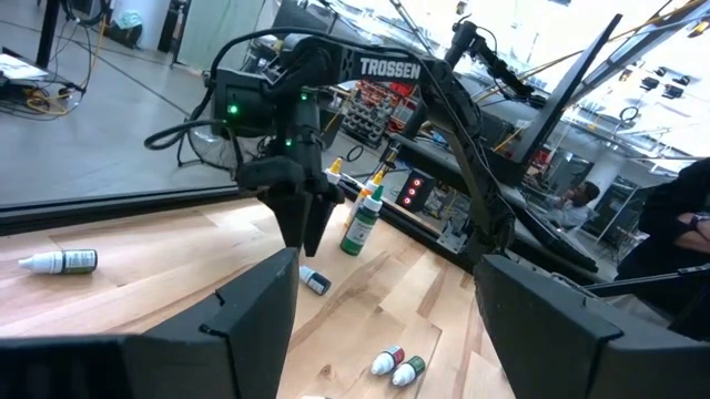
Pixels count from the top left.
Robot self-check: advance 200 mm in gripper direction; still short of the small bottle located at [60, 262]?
no
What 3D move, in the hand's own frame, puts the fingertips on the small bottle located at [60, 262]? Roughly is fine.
26 cm to the left, then 9 cm down, then 16 cm forward
